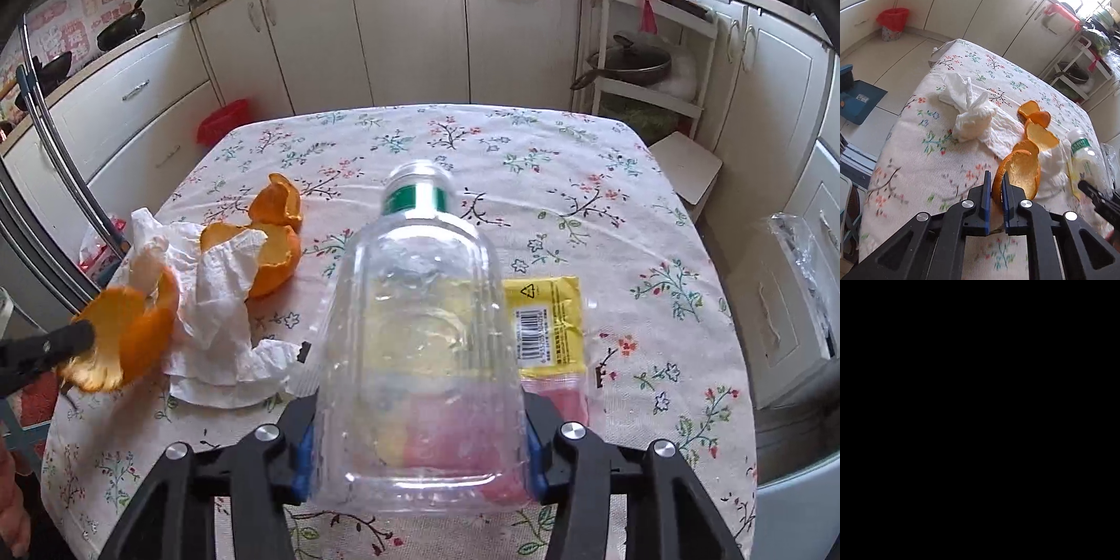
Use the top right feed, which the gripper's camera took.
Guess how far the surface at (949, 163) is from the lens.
about 15.7 centimetres
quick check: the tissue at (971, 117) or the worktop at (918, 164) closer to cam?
the worktop
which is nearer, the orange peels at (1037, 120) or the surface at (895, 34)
the orange peels at (1037, 120)
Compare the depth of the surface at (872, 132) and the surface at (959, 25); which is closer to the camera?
the surface at (872, 132)
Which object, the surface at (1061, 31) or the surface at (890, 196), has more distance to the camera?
the surface at (1061, 31)
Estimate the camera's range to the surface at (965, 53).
about 27.3 centimetres
